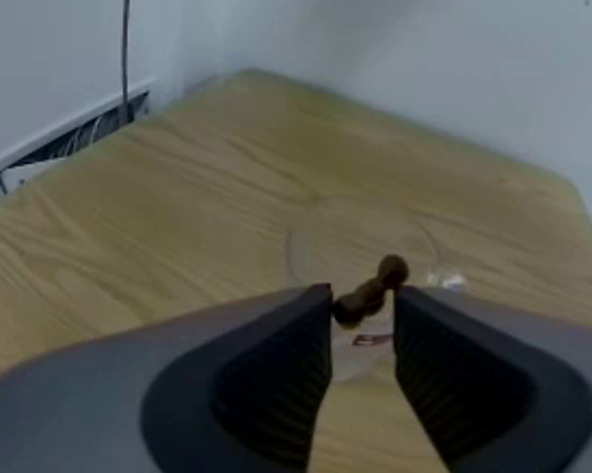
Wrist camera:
### Looking at this photo, what's the depth of point 169,299 in cm?
Close to 25.2 centimetres.

### What is the direct line distance between point 169,299 and point 249,238 in cm?
Around 8.3 centimetres.

### Between point 176,191 and point 236,91, how far is it in cm?
Approximately 22.9 centimetres.

### Please report the distance between the lens and point 249,238. [cm]
Maybe 29.6 centimetres.

### What's the camera depth reading for point 176,191 in cm?
Looks like 32.0 centimetres.

### Is point 236,91 in front of point 225,128, as seen from the camera? (Y/N)
N

